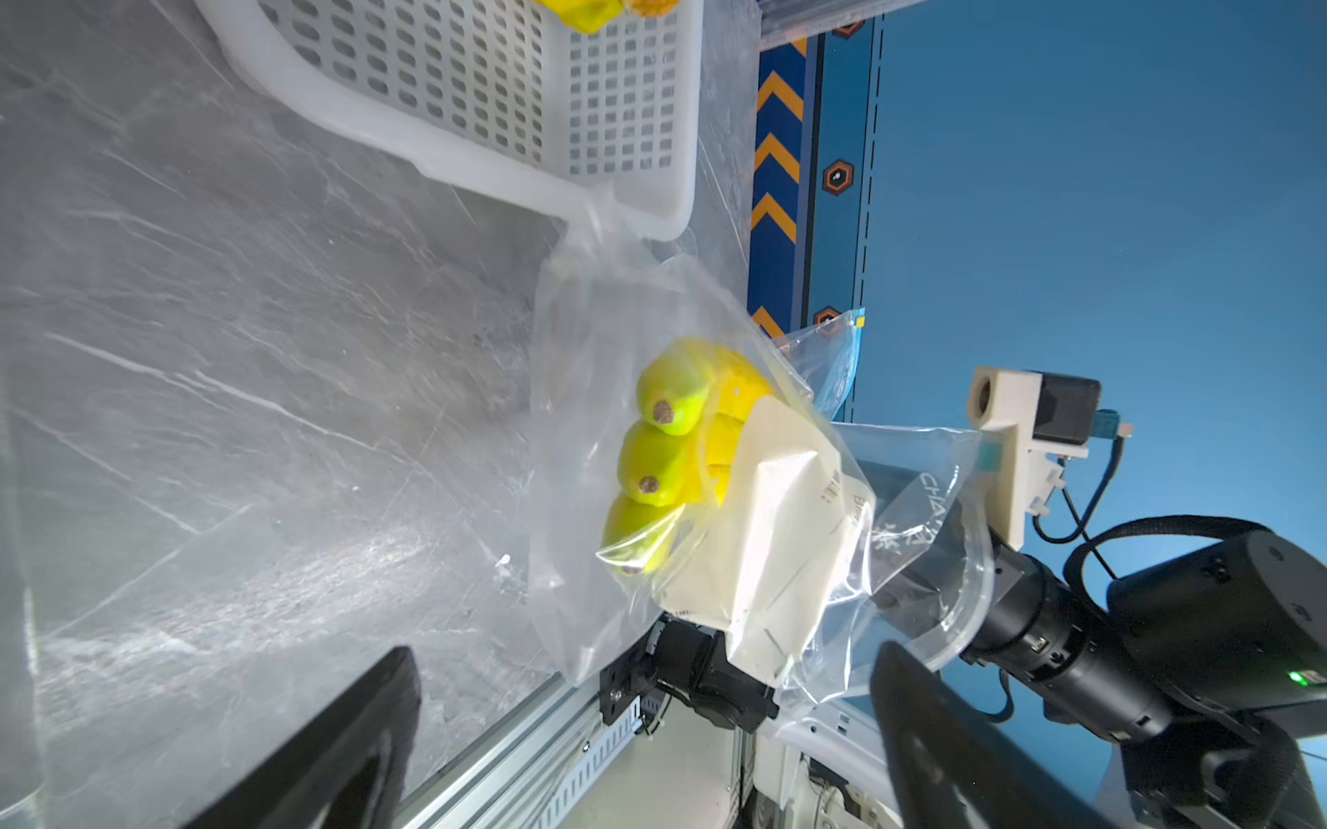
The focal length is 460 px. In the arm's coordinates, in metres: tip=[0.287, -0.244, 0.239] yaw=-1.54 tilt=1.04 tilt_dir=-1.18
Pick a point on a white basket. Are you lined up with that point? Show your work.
White basket: pixel (502, 165)
Going straight down, the gripper lands at: (238, 481)
Offset right in the image ≈ 0.067 m
Offset up in the image ≈ 0.126 m
Image right, in the arm's axes = (cos(yaw), sin(yaw)) = (cos(-1.54), sin(-1.54)) = (0.031, -1.000)
Image up, in the arm's axes = (-sin(yaw), cos(yaw)) = (1.000, 0.031)
Move = offset right * image right + offset up * image up = 0.067 * (0.031, -1.000) + 0.126 * (1.000, 0.031) = (0.128, -0.063) m
Goal = tip + move = (0.287, -0.244) + (0.128, -0.063) = (0.415, -0.307) m
Length of the move = sqrt(0.128^2 + (-0.063)^2) = 0.143 m
Lined up (within 0.02 m)? 0.143 >= 0.02, so no
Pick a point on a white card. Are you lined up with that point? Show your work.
White card: pixel (776, 544)
Going straight down, the gripper lands at: (238, 481)
Offset right in the image ≈ 0.087 m
Offset up in the image ≈ -0.009 m
Image right, in the arm's axes = (cos(yaw), sin(yaw)) = (cos(-1.54), sin(-1.54)) = (0.031, -1.000)
Image up, in the arm's axes = (-sin(yaw), cos(yaw)) = (1.000, 0.031)
Move = offset right * image right + offset up * image up = 0.087 * (0.031, -1.000) + (-0.009) * (1.000, 0.031) = (-0.006, -0.087) m
Goal = tip + move = (0.287, -0.244) + (-0.006, -0.087) = (0.281, -0.331) m
Length of the move = sqrt((-0.006)^2 + (-0.087)^2) = 0.087 m
Lined up (within 0.02 m)? 0.087 >= 0.02, so no
